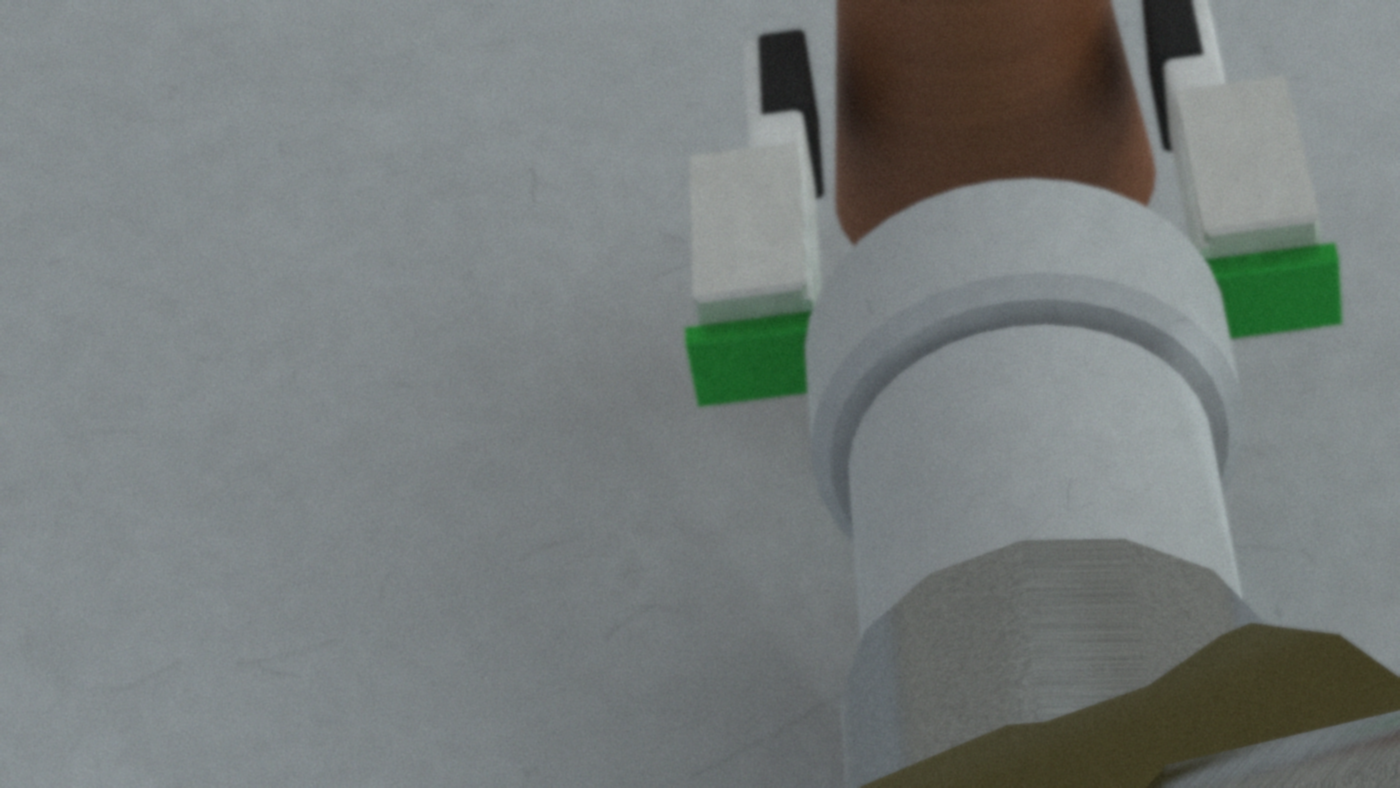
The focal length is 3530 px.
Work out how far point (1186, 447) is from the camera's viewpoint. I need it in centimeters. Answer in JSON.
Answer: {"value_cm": 60.2}
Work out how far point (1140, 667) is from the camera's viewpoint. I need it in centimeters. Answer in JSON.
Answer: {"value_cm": 54.3}
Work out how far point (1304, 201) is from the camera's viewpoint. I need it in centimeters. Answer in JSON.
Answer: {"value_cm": 65.5}
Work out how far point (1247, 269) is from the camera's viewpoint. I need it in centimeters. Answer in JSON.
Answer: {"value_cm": 65.2}
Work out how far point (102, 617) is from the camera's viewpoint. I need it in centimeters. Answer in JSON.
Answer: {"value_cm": 70.7}
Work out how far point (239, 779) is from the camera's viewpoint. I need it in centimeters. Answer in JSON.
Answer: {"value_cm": 66.2}
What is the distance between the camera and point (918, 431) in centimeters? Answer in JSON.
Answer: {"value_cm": 60.3}
